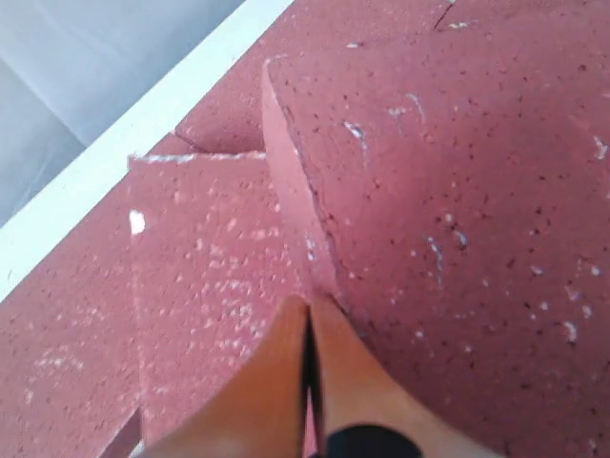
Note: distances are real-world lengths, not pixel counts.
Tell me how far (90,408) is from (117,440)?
0.025m

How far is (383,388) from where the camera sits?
0.075 m

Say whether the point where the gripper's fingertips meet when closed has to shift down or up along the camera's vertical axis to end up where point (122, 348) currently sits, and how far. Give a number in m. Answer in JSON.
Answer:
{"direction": "down", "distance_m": 0.055}

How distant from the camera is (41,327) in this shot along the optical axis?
301 mm

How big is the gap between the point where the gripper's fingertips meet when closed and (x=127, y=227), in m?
0.244

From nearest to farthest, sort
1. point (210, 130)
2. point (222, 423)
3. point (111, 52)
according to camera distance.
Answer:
point (222, 423) → point (210, 130) → point (111, 52)

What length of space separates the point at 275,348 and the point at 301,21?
1.190 feet

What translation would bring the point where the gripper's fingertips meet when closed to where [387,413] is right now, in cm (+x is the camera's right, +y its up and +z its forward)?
(1.0, 0.2, -5.2)

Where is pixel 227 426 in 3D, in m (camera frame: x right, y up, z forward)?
(-0.010, -0.030, 0.065)

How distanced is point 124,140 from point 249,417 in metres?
0.371

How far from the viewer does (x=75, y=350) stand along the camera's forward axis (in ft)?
0.963

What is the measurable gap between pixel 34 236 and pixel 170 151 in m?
0.131

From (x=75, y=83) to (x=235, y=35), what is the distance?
148 mm

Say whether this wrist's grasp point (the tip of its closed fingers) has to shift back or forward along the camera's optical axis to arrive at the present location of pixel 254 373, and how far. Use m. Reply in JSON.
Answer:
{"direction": "back", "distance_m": 0.039}

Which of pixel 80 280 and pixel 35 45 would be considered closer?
pixel 80 280

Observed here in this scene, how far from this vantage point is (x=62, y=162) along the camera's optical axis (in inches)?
17.11

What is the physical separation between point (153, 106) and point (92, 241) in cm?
14.1

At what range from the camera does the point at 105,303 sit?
30.6 centimetres

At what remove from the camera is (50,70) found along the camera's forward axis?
0.397m

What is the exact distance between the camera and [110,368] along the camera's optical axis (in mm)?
288

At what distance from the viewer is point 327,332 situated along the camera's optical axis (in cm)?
9.5

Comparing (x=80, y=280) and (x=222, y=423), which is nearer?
(x=222, y=423)

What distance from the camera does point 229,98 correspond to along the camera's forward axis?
1.220 feet

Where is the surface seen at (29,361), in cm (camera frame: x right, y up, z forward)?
(-16.9, -9.4, 29.2)

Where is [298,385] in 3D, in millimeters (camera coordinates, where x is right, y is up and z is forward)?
(-1, -29, 78)

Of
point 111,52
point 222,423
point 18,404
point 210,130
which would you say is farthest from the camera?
point 111,52

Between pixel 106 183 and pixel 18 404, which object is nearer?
pixel 18 404
